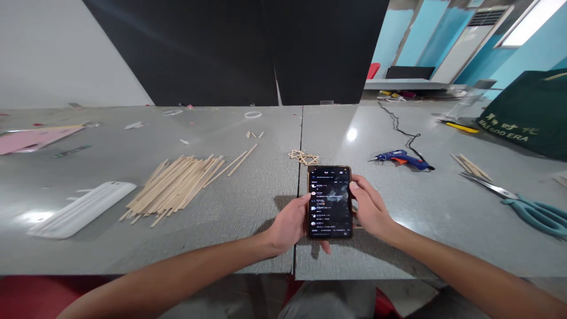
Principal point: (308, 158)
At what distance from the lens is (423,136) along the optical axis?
1.867 ft

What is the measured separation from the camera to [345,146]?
51.7 centimetres

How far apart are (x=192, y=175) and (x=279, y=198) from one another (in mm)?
262

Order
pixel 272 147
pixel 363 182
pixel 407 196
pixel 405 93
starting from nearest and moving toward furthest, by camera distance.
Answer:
pixel 363 182 → pixel 407 196 → pixel 272 147 → pixel 405 93

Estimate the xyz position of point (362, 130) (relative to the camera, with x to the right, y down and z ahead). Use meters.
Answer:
(0.227, -0.158, 0.605)

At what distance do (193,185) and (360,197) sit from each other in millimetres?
407

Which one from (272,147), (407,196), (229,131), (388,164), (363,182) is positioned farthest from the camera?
(229,131)

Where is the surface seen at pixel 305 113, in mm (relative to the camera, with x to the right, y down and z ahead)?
(-14, -310, 751)

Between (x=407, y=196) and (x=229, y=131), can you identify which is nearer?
(x=407, y=196)

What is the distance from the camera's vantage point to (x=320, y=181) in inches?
10.11

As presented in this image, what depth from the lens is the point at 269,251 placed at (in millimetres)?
214

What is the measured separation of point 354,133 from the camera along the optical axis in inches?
22.97

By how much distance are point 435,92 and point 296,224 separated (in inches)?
54.42

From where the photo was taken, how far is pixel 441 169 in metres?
0.427

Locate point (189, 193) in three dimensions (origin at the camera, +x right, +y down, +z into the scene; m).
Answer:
(-0.294, 0.115, 0.356)

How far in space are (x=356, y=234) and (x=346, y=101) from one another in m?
0.852

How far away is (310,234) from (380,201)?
0.459 feet

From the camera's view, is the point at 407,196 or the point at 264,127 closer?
the point at 407,196

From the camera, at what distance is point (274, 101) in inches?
32.34

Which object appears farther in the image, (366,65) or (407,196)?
(366,65)

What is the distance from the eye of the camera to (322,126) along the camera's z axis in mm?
633

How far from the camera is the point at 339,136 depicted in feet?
1.867

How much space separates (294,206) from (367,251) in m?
0.176
